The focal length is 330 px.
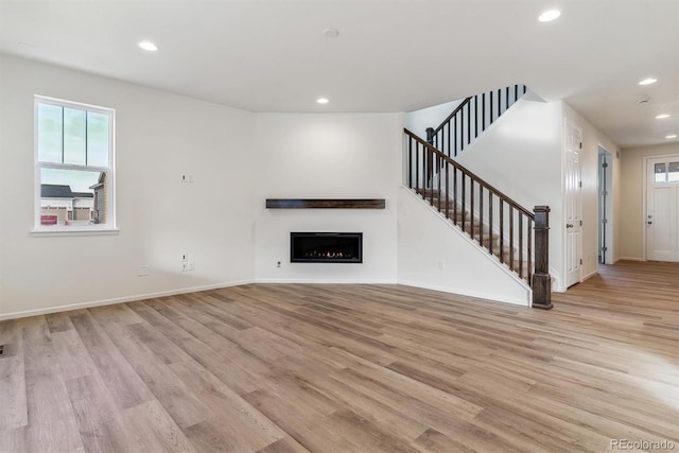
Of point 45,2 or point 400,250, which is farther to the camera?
point 400,250

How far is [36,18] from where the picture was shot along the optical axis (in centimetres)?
278

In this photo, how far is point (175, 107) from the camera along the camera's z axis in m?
4.59

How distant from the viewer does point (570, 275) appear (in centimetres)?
506

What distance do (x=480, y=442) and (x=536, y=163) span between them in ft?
14.8

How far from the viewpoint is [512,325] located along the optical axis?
3.31m

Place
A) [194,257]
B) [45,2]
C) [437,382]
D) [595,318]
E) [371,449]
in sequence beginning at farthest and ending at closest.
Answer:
[194,257], [595,318], [45,2], [437,382], [371,449]

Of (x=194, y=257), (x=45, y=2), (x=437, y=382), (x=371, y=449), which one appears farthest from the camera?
(x=194, y=257)

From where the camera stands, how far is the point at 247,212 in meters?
5.38

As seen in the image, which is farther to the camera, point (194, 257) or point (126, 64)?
point (194, 257)

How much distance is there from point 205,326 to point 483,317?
293cm

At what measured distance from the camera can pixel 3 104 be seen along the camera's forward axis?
11.2 ft

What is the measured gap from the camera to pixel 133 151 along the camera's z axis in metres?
4.24

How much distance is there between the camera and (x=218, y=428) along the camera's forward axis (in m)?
1.71

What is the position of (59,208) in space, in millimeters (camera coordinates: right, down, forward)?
(-3305, -213, 3855)

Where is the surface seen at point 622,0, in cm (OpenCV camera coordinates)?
(215, -171, 247)

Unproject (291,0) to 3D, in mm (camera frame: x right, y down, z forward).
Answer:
(-371, -1736, 2506)

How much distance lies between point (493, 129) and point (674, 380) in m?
4.16

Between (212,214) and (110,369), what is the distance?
2.92 m

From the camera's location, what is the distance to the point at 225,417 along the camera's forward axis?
70.8 inches

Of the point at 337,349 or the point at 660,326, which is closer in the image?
the point at 337,349

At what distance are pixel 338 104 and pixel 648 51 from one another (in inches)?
141

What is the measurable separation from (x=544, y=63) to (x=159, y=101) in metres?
4.76
